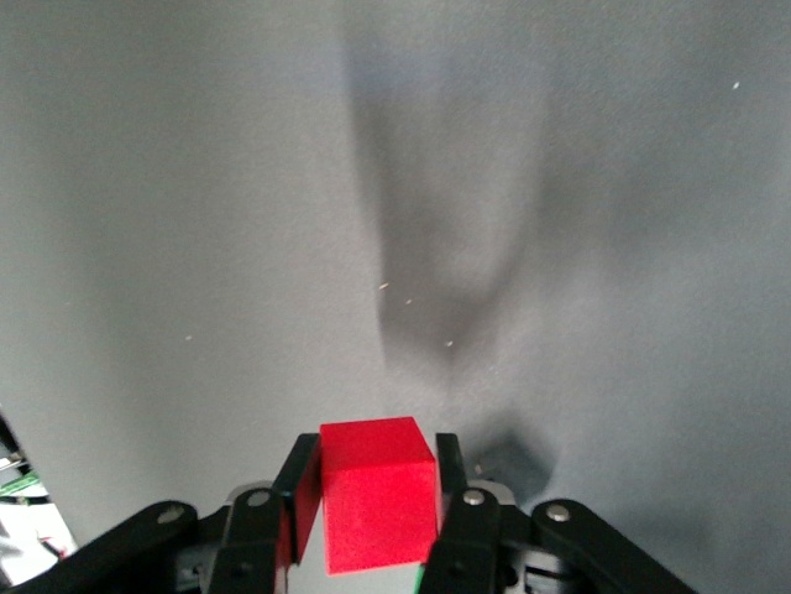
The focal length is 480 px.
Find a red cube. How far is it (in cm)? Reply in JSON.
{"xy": [377, 463], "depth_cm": 13.9}
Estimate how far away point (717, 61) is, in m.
0.14
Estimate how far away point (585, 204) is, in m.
0.17
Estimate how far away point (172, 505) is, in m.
0.11
